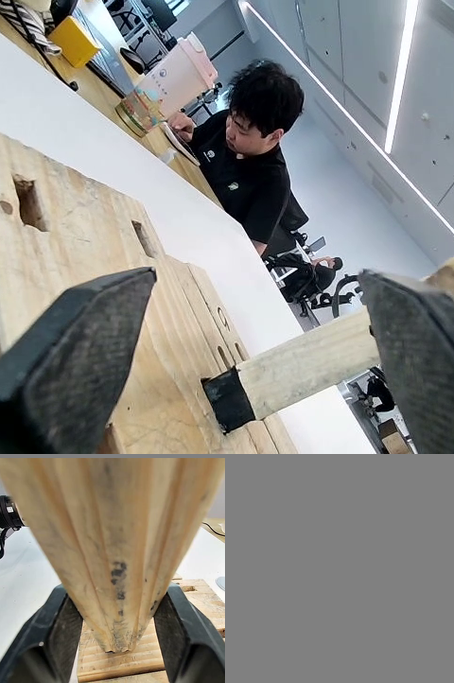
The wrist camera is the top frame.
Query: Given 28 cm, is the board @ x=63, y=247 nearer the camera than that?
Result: Yes.
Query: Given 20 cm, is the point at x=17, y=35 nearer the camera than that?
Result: No.
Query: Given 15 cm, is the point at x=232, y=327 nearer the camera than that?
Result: No.
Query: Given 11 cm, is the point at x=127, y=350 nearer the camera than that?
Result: Yes.
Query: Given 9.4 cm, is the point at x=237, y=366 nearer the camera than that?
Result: No.
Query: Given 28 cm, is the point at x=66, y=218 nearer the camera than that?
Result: Yes.
